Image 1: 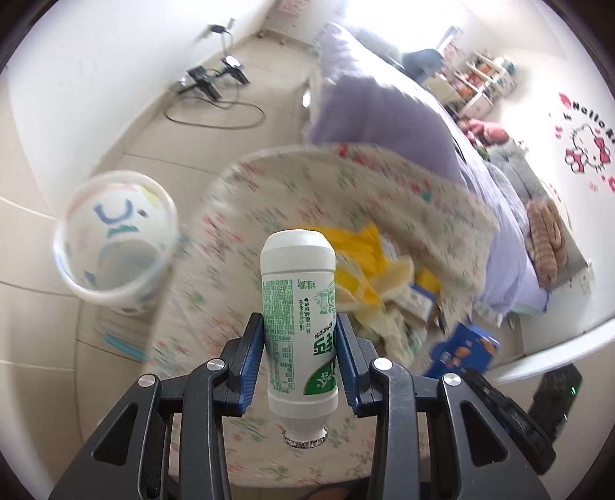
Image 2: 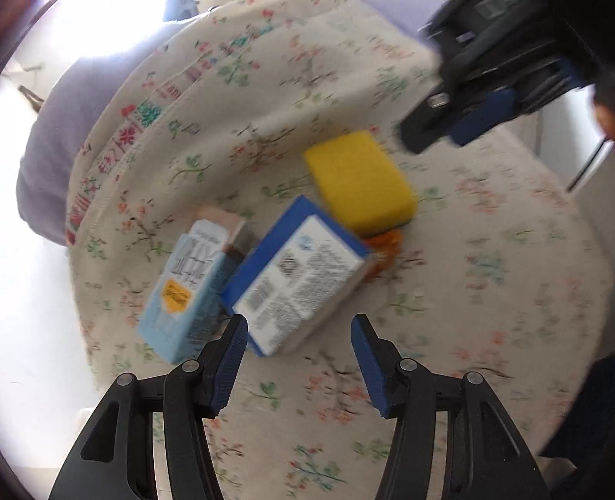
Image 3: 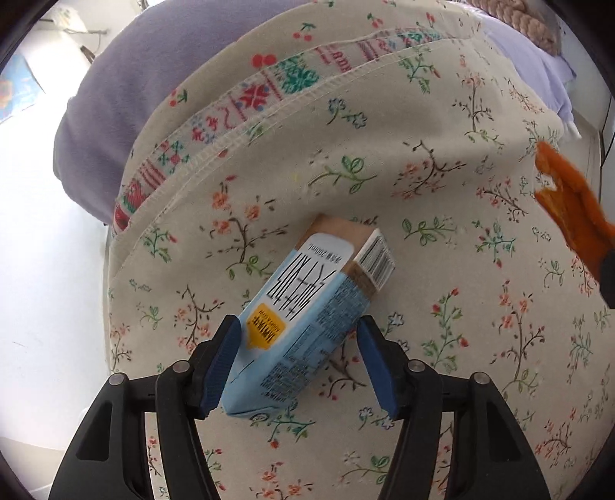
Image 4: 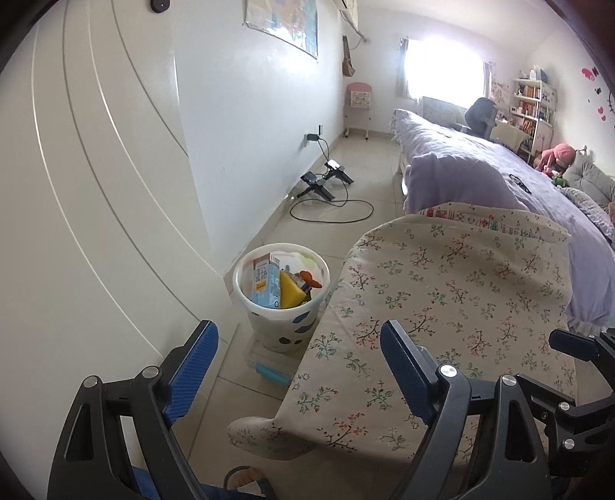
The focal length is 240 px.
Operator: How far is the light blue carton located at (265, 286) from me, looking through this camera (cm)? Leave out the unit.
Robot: 45.2
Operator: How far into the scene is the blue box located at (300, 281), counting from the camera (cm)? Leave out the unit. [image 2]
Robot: 12.5
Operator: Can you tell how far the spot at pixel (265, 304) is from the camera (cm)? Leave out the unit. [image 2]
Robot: 13.5
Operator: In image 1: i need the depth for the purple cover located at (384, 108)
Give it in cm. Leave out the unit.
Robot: 27.7
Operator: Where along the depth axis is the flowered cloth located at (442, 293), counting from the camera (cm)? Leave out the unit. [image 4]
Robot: 39.2
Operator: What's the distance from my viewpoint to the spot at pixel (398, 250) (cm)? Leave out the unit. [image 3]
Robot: 15.9
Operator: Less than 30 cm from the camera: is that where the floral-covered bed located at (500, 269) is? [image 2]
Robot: yes
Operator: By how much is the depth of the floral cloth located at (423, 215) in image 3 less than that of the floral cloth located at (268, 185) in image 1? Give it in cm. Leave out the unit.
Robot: 18.2
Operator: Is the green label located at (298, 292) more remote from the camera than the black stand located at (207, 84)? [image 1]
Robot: no
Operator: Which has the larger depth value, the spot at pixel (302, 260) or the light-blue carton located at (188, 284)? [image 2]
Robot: light-blue carton located at (188, 284)
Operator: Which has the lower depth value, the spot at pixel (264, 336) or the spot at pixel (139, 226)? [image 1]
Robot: spot at pixel (264, 336)
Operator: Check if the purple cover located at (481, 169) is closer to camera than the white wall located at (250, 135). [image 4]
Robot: yes
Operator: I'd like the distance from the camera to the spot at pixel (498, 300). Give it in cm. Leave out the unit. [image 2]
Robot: 12.9
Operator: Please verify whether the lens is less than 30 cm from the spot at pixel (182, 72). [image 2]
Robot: yes
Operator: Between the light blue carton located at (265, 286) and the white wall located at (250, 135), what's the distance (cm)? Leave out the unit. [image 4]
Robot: 61.6
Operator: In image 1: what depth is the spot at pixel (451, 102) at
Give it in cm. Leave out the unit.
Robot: 211.5
